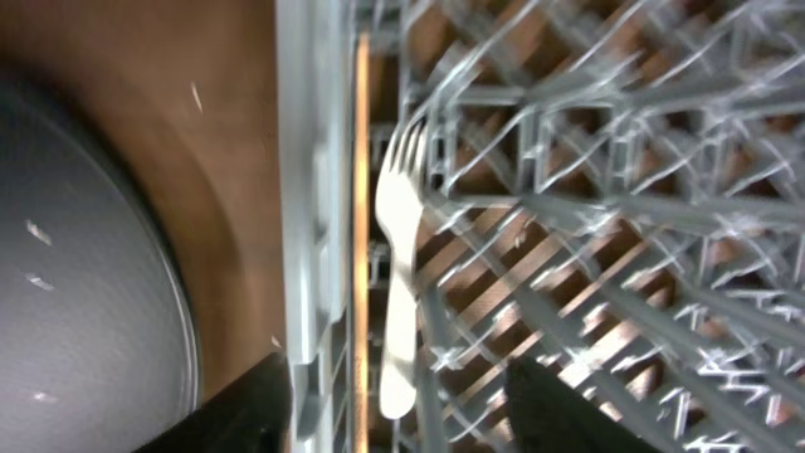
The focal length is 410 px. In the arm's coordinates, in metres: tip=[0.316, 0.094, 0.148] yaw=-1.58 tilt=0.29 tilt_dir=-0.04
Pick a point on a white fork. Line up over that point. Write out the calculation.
White fork: at (396, 252)
Spot straight below the gripper: (397, 261)
Error right in the picture ≈ 0.000 m
Error up in the picture ≈ 0.005 m
Picture right, in the arm's axes = (cos(yaw), sin(yaw)) = (cos(-1.58), sin(-1.58)) = (-0.009, -1.000)
Picture up, in the arm's axes = (-sin(yaw), cos(yaw)) = (1.000, -0.009)
Move = error right · picture right + error up · picture up = 0.000 · (-0.009, -1.000) + 0.005 · (1.000, -0.009) = (0.005, 0.000) m
Goal = tip + move = (0.316, 0.094) + (0.005, 0.000) = (0.321, 0.094) m
Distance to move = √(0.005² + 0.000²) = 0.005 m
Lined up to begin with (within 0.02 m)? 0.005 < 0.02, so yes
